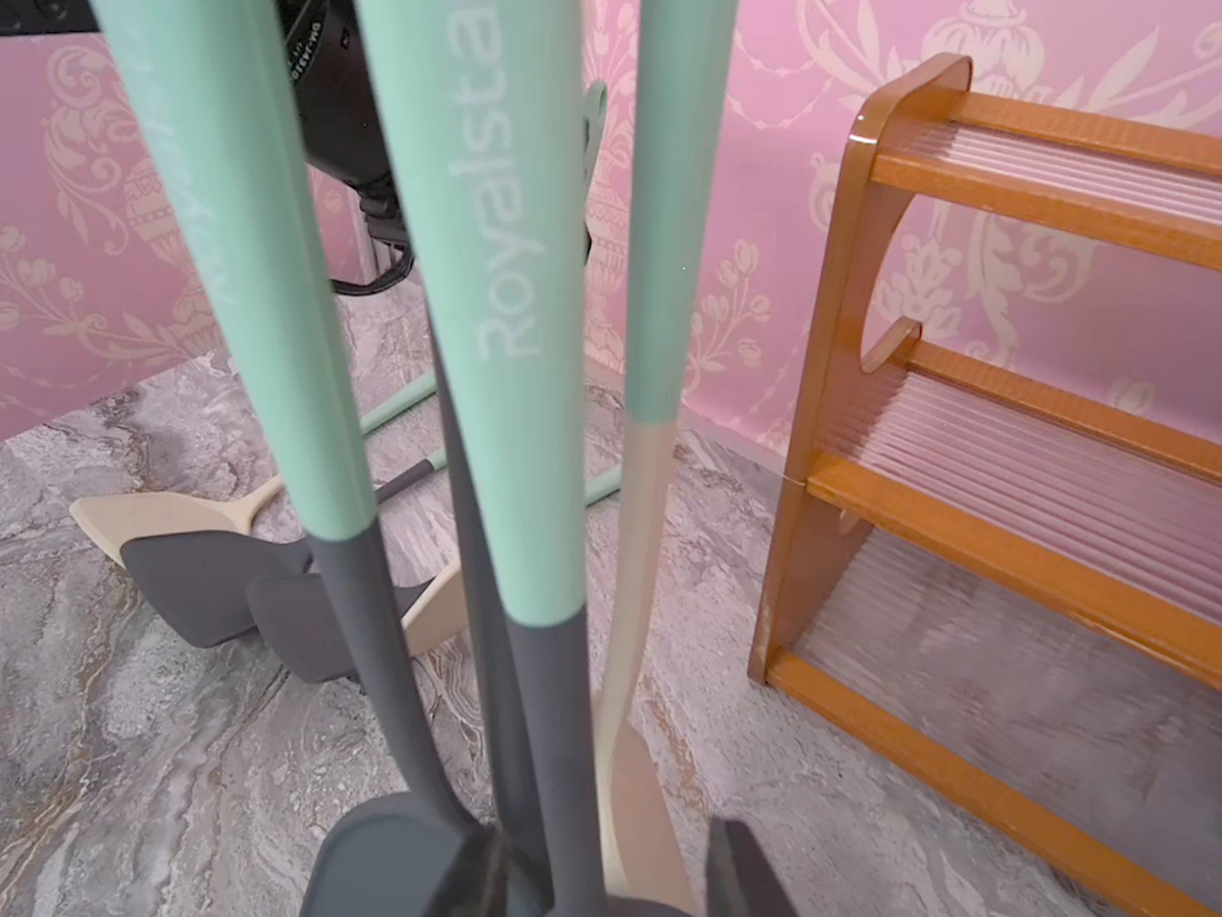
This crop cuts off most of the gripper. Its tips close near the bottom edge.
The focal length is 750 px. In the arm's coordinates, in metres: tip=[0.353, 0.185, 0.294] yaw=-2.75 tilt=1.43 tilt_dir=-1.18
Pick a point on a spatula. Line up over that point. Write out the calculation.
Spatula: pixel (691, 95)
Spot straight below the gripper: below the picture
Gap right in the picture ≈ 0.009 m
Gap up in the picture ≈ 0.054 m
Picture right, in the arm's axes = (cos(yaw), sin(yaw)) = (cos(-2.75), sin(-2.75)) = (-0.924, -0.382)
Picture up, in the arm's axes = (-sin(yaw), cos(yaw)) = (0.382, -0.924)
Move = gap right × picture right + gap up × picture up = 0.009 × (-0.924, -0.382) + 0.054 × (0.382, -0.924) = (0.012, -0.053) m
Target = tip + move = (0.353, 0.185) + (0.012, -0.053) = (0.365, 0.132) m
Length of the move = √(0.012² + (-0.053)²) = 0.054 m
Lined up already (within 0.02 m)? 0.054 ≥ 0.02, so no
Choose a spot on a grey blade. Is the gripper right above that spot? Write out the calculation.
Grey blade: pixel (194, 571)
Spot straight below the gripper: below the picture
Gap right in the picture ≈ -0.248 m
Gap up in the picture ≈ 0.281 m
Picture right, in the arm's axes = (cos(yaw), sin(yaw)) = (cos(-2.75), sin(-2.75)) = (-0.924, -0.382)
Picture up, in the arm's axes = (-sin(yaw), cos(yaw)) = (0.382, -0.924)
Move = gap right × picture right + gap up × picture up = -0.248 × (-0.924, -0.382) + 0.281 × (0.382, -0.924) = (0.336, -0.165) m
Target = tip + move = (0.353, 0.185) + (0.336, -0.165) = (0.689, 0.020) m
Length of the move = √(0.336² + (-0.165)²) = 0.374 m
Lined up (within 0.02 m)? 0.374 ≥ 0.02, so no
